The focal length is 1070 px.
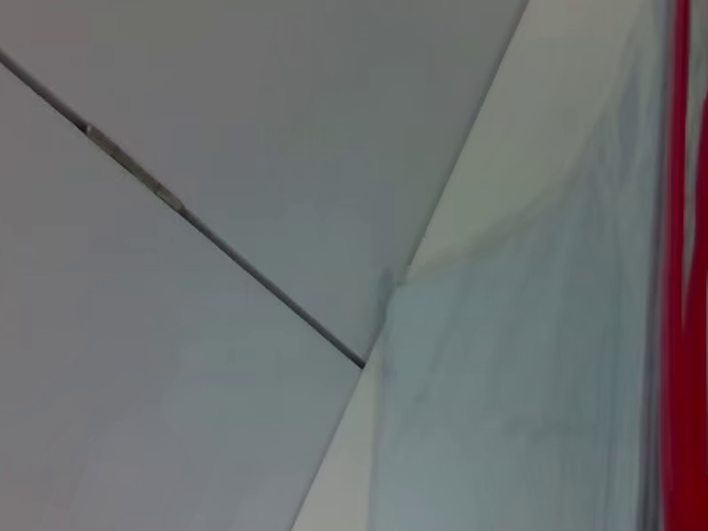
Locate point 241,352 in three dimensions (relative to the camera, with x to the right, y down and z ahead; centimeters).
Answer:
(-4.2, 3.3, 40.0)

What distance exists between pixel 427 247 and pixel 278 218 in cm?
8.1

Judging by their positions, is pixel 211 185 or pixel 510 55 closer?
pixel 211 185

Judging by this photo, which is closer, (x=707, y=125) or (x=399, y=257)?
(x=707, y=125)

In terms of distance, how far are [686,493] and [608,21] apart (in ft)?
0.75

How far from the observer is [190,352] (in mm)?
384

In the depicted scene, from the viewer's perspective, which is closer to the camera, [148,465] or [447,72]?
[148,465]

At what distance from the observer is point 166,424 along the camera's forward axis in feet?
1.24

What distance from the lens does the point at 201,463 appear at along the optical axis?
0.39 metres

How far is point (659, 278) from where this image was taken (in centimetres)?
37.6

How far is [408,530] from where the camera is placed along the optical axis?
0.38 metres

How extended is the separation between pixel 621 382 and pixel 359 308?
120mm

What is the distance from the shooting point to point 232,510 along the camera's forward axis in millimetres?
399

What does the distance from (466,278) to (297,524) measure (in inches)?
4.73

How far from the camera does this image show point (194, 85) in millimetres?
380

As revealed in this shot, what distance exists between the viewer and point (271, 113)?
1.327ft

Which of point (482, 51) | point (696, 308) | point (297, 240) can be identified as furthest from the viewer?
point (482, 51)

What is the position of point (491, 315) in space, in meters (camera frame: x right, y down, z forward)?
(0.054, 0.020, 0.417)

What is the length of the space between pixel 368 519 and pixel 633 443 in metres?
0.10

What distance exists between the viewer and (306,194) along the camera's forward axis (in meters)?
0.42

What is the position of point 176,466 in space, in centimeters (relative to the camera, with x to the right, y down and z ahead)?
(-6.4, 7.2, 38.1)

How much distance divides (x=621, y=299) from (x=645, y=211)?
38 mm

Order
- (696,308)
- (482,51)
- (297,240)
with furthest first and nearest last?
1. (482,51)
2. (297,240)
3. (696,308)
